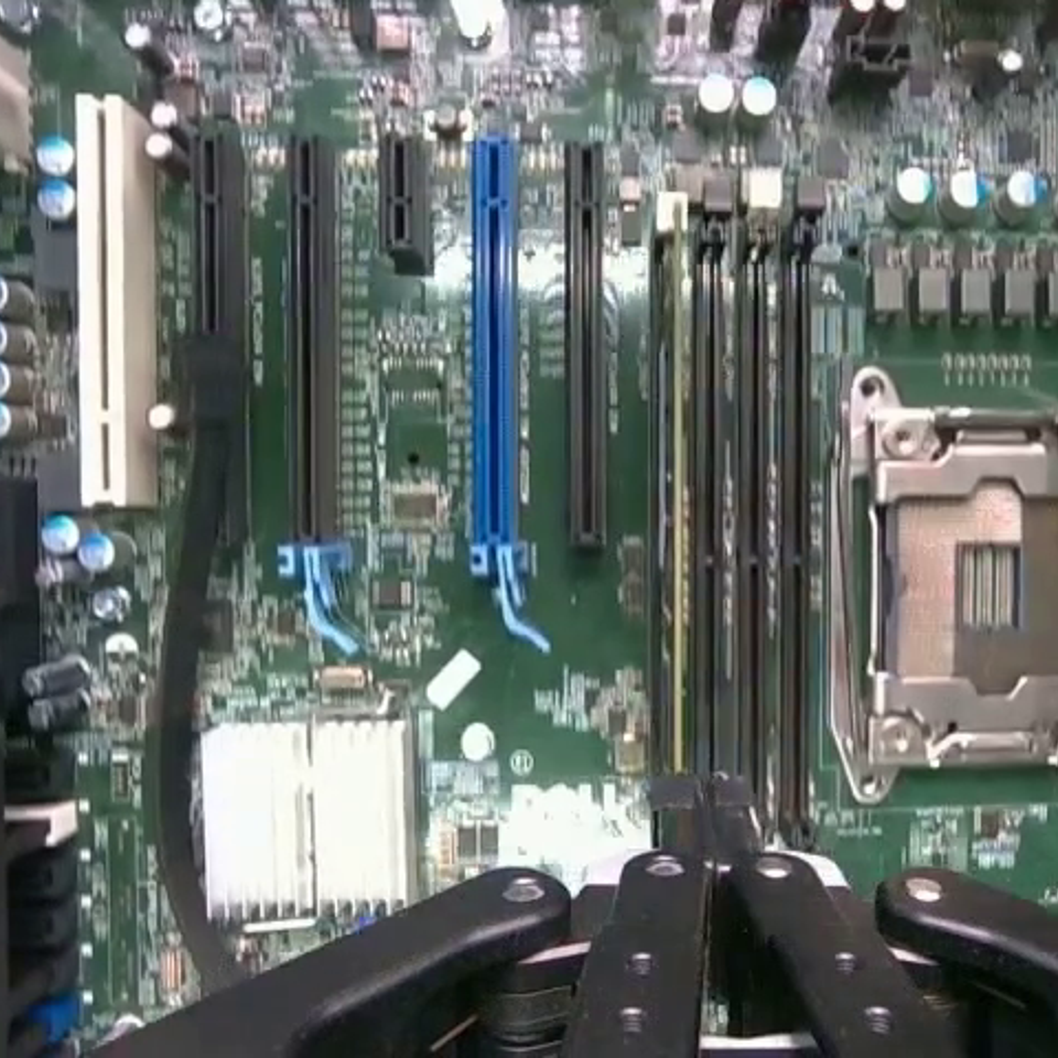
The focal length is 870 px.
<question>Which side of the white heatsink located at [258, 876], left or right, should a spoon go if it must sit between the white heatsink and the CPU socket in the picture?</question>
<answer>right</answer>
<question>Working up from the photo's lower edge, would the CPU socket be met sooner than the white heatsink?</question>
<answer>no</answer>
<question>After a quarter turn clockwise, is the white heatsink above or below the CPU socket?</question>
<answer>above</answer>
